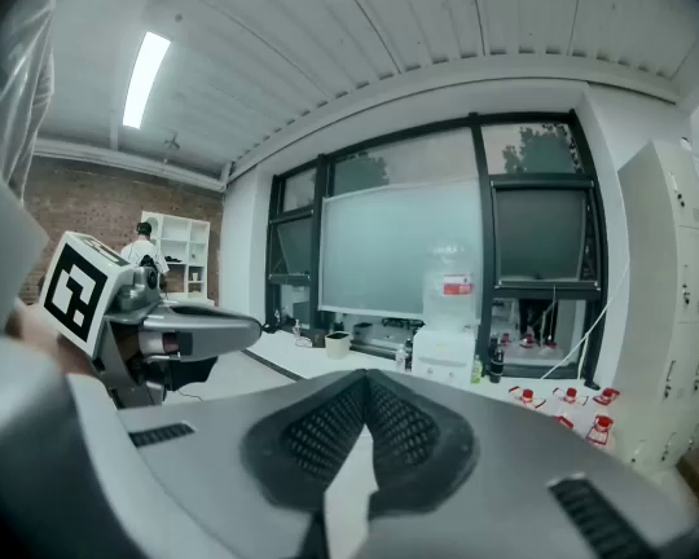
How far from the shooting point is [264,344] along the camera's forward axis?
228.0cm

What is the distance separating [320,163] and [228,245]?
6.384ft

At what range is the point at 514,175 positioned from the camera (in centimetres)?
111.3

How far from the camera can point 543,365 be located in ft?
3.571

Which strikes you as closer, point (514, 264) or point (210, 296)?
point (514, 264)

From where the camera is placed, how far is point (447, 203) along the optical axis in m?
1.516

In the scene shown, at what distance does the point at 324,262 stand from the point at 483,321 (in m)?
1.705

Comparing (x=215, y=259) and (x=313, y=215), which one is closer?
(x=313, y=215)

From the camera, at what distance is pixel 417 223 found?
1669 millimetres

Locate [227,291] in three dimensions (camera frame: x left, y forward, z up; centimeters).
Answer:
(194.6, 289.0, -20.1)

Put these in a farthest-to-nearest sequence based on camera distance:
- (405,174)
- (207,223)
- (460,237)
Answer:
(207,223), (405,174), (460,237)

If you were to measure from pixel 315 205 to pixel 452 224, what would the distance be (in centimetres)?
154.0

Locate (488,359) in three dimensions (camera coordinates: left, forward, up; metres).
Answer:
(-1.051, 1.225, -0.623)

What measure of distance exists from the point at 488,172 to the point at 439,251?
1.092m

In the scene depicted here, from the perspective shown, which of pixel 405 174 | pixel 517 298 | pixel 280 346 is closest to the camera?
pixel 517 298

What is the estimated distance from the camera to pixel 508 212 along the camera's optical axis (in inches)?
47.80

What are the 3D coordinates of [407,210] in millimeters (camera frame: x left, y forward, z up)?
(-535, 1721, 654)

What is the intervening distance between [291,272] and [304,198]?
1012 mm

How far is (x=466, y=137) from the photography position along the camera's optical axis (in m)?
1.378

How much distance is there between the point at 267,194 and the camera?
2.731 m

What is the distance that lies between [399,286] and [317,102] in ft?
7.237

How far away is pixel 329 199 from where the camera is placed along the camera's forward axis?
221.4 cm
